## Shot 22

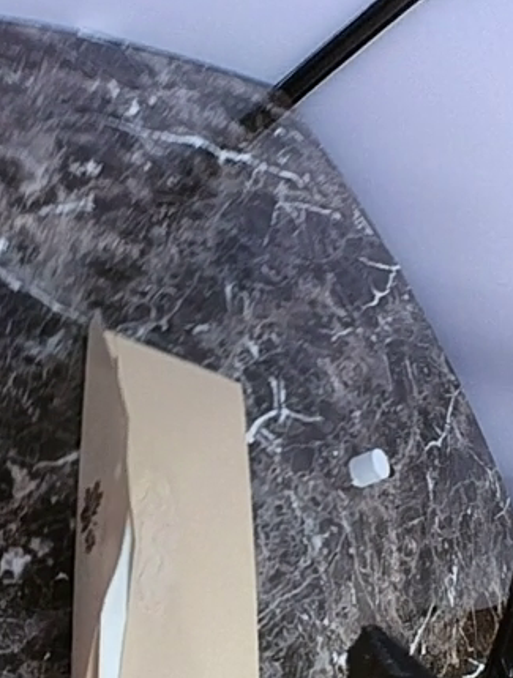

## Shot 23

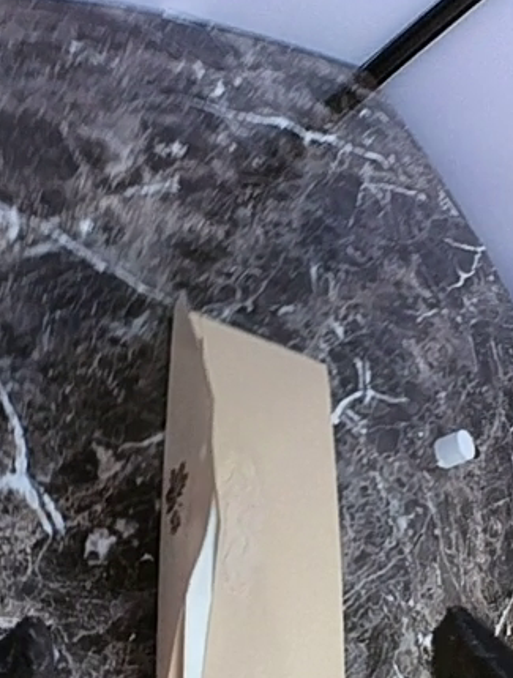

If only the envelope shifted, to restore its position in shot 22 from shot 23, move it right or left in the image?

left

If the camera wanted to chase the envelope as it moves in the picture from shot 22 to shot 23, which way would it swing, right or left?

right

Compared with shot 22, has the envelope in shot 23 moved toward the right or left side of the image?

right

